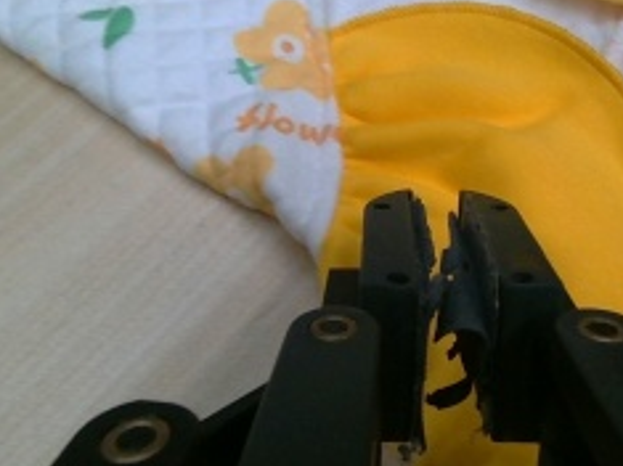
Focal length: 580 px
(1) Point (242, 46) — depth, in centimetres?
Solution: 14.9 cm.
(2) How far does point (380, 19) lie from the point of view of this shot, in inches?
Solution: Point (380, 19) sits about 6.1 in away.
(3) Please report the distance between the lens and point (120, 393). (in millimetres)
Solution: Around 123 mm.
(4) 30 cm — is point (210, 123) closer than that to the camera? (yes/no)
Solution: Yes.
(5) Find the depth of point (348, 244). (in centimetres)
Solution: 10.7 cm, roughly.
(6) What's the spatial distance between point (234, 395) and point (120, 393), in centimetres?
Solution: Just about 2.3 cm.
